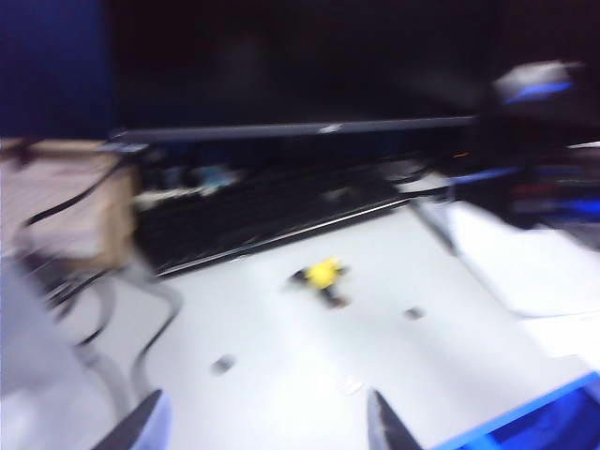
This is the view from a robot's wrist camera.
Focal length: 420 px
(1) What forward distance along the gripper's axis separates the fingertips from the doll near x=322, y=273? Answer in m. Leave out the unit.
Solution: 0.382
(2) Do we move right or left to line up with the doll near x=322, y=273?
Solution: right
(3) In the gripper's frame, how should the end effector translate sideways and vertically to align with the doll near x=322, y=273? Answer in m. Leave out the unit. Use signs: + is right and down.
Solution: [0.025, 0.237]
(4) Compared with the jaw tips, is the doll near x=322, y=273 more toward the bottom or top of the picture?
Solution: top
